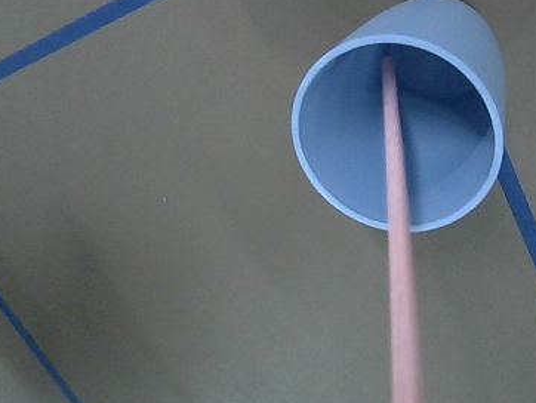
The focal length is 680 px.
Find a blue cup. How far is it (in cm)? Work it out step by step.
Position in the image: (441, 46)
Opposite edges: (292, 114), (502, 114)
Span in the image = 502 - 292 = 210 px
Physical span: about 7.6 cm
Distance from the camera = focal length * physical span / span in the image = 680 * 7.6 / 210 = 24.6 cm
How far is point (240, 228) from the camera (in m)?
0.425
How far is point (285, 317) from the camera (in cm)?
44.8
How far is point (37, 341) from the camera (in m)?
0.533
